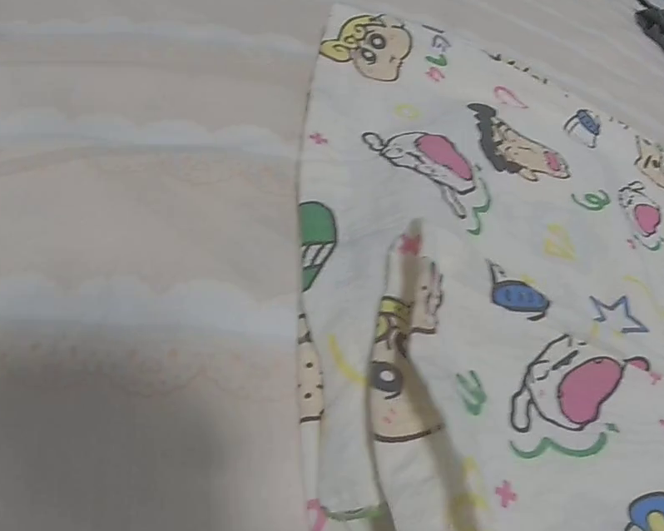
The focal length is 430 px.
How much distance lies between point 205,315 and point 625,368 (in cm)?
14.4

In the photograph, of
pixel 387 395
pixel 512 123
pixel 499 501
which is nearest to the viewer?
pixel 499 501

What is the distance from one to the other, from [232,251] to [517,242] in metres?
0.11

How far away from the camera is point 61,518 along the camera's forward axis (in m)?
0.09

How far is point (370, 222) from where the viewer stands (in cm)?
15.3

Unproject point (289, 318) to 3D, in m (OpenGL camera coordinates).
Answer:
(-0.013, -0.015, -0.132)

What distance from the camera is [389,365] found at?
4.56 inches

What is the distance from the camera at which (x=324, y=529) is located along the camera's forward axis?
0.315ft

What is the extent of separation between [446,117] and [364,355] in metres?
0.14

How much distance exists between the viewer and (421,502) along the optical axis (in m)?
0.09

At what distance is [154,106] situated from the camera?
18.1 cm

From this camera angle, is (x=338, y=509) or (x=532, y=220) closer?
(x=338, y=509)

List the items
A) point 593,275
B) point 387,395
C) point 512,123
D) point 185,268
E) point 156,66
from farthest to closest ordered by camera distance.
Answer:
point 512,123 → point 156,66 → point 593,275 → point 185,268 → point 387,395

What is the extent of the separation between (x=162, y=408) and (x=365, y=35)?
8.25 inches

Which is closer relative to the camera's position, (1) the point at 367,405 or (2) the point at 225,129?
(1) the point at 367,405

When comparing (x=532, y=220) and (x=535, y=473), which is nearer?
(x=535, y=473)

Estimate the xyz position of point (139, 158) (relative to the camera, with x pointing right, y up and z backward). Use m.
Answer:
(-0.070, 0.041, -0.162)

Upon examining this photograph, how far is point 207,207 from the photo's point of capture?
0.15 metres

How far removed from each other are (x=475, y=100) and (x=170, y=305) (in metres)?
0.18

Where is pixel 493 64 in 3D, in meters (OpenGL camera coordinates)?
(0.091, 0.128, -0.254)

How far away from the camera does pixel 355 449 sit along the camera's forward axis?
10.5cm

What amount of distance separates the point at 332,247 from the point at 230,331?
0.138 feet

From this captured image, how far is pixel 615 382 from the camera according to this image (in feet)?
0.41
